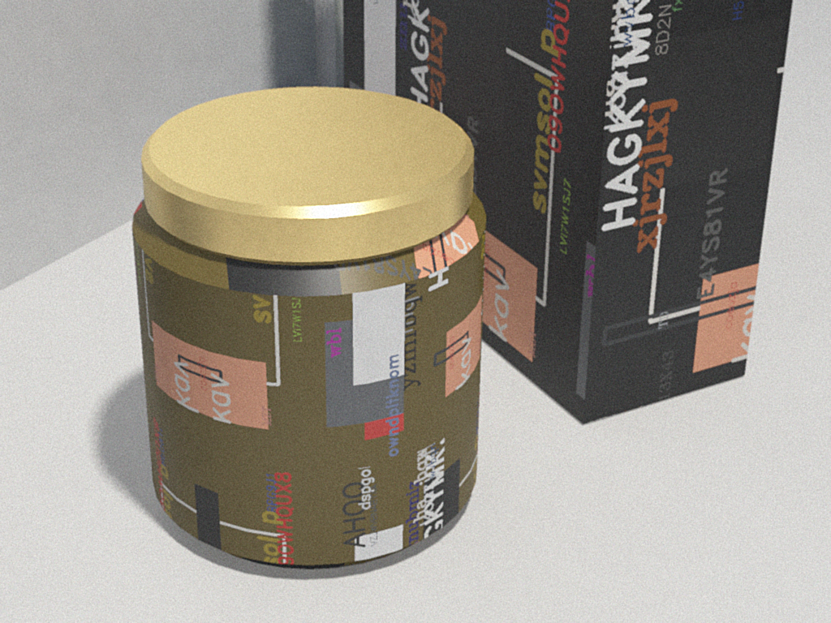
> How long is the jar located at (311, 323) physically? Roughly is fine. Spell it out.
thirteen centimetres
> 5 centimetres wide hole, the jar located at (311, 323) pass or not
no
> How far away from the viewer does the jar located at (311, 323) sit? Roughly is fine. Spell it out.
thirty-six centimetres
